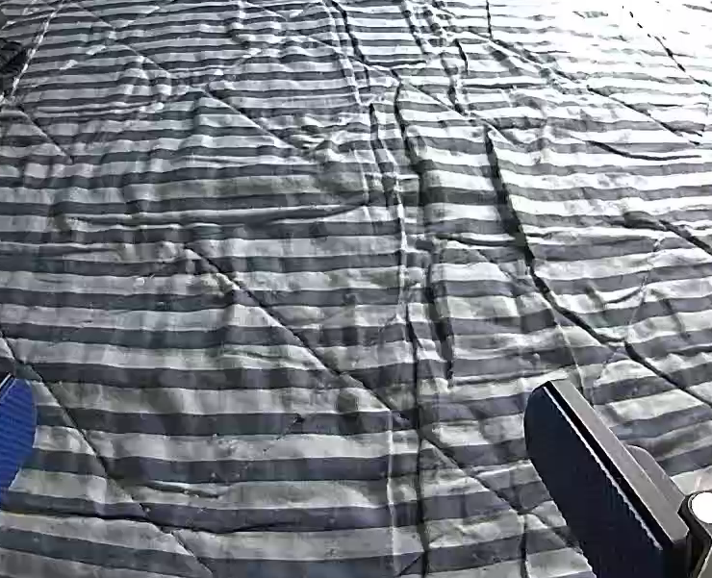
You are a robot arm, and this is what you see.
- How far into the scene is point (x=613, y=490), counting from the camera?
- From the lens, point (x=613, y=490) is about 3.2 inches away.
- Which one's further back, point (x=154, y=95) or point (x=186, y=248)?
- Looking at point (x=154, y=95) and point (x=186, y=248), the one further back is point (x=154, y=95).
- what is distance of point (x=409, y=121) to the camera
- From where the picture was taken, point (x=409, y=121) is about 14.8 inches away.
